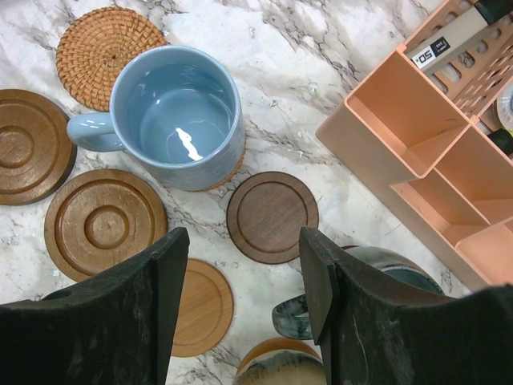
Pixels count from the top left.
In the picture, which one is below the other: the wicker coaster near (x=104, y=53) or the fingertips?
The fingertips appear below the wicker coaster near (x=104, y=53) in the picture.

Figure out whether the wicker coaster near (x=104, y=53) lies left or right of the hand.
Compared with the jaws, the wicker coaster near (x=104, y=53) is off to the left.

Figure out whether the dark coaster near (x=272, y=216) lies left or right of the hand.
Compared with the jaws, the dark coaster near (x=272, y=216) is off to the right.

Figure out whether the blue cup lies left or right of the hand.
Compared with the jaws, the blue cup is off to the left.

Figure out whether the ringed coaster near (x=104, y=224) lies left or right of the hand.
Compared with the jaws, the ringed coaster near (x=104, y=224) is off to the left.

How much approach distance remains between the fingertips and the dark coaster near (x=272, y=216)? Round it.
The forward offset of the dark coaster near (x=272, y=216) from the gripper's fingertips along the approach axis is 10 cm.

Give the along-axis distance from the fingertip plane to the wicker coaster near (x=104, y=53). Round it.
Along the gripper's pointing direction, the wicker coaster near (x=104, y=53) lies ahead of the fingertips by 22 cm.

